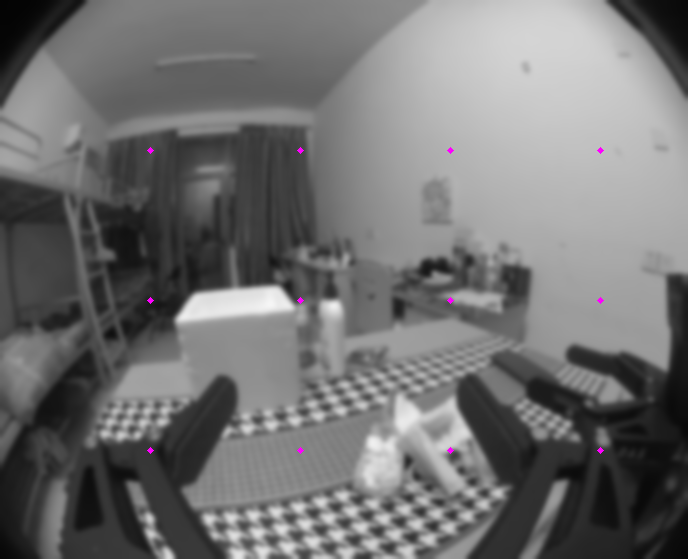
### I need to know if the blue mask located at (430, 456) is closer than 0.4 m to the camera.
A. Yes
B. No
A

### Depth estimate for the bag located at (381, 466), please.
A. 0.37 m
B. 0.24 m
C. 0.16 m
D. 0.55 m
B

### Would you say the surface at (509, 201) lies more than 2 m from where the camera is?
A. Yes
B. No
B

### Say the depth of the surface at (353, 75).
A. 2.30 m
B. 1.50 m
A

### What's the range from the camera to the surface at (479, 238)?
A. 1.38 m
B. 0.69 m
A

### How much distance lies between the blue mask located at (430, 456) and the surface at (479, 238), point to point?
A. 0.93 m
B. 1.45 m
B

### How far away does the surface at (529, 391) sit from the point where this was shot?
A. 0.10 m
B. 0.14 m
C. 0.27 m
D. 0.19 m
B

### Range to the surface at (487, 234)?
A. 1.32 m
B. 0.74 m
A

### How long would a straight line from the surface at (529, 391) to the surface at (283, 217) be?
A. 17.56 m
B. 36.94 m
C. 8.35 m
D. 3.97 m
D

